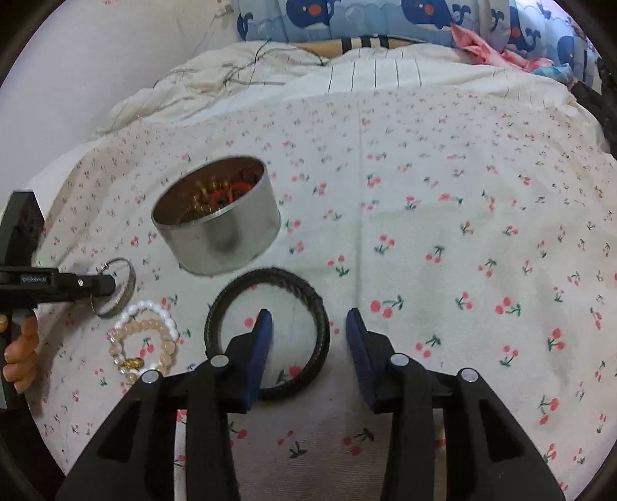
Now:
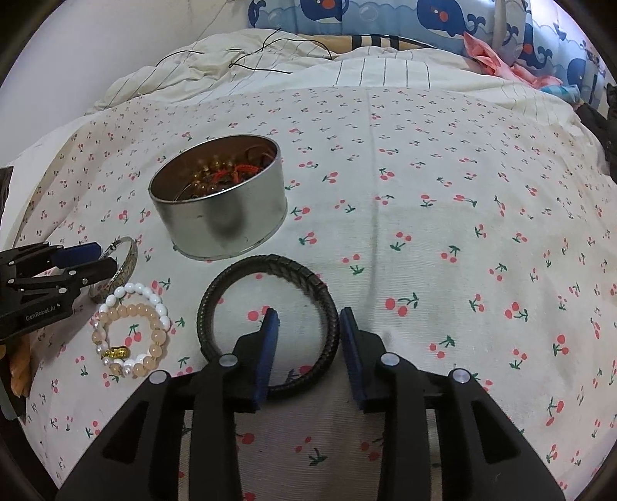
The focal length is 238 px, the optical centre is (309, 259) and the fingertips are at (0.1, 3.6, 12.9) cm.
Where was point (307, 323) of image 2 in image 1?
[299, 328]
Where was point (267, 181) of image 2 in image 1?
[257, 199]
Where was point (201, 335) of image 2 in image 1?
[207, 343]
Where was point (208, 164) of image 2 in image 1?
[206, 186]
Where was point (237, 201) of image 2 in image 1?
[231, 220]
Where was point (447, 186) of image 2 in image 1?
[434, 185]
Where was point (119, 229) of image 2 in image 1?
[129, 251]
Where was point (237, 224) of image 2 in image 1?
[234, 241]
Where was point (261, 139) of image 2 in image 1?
[252, 160]
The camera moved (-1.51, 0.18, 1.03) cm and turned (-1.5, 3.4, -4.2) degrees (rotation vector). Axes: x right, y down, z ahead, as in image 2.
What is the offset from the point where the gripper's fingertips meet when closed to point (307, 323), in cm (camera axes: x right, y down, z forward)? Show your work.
Same point in image 1: (299, 328)
Lens distortion: small
With the camera's turn undone = (299, 328) rotated by (1.5, -3.4, 4.2) degrees = (280, 320)
Shift in x = 280 - 307 = -27 px
Pixels from centre = 280 - 309 = -29 px
Depth = (focal length · move right - pixels from centre · move ahead) / shift = (238 · (-1.51) - (-29) · 1.03) / (-27) = (-359.38 - (-29.87)) / (-27) = -329.51 / (-27) = 12.2 cm
Right of the camera = (x - centre x) · depth / focal length = (307 - 309) · 12.2 / 238 = -0.1 cm
Down from the camera = (y - centre y) · depth / focal length = (323 - 259) · 12.2 / 238 = 3.3 cm
Offset = (right, down, depth) - fingertips = (-0.1, 3.3, 12.2) - (0.1, 3.6, 12.9) = (-0.2, -0.3, -0.7) cm
Between the fingers? yes
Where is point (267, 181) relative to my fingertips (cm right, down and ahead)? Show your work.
Same point in image 1: (257, 199)
Lens distortion: small
With the camera's turn undone = (257, 199) rotated by (1.5, -3.4, 4.2) degrees = (246, 187)
Shift in x = 246 - 267 = -21 px
Pixels from centre = 246 - 309 = -63 px
Depth = (focal length · move right - pixels from centre · move ahead) / shift = (238 · (-1.51) - (-63) · 1.03) / (-21) = (-359.38 - (-64.89)) / (-21) = -294.49 / (-21) = 14.0 cm
Right of the camera ≈ -2.6 cm
Down from the camera ≈ -4.8 cm
Offset = (right, down, depth) - fingertips = (-2.6, -4.8, 14.0) - (0.1, 3.6, 12.9) = (-2.7, -8.4, 1.1) cm
Between the fingers? no
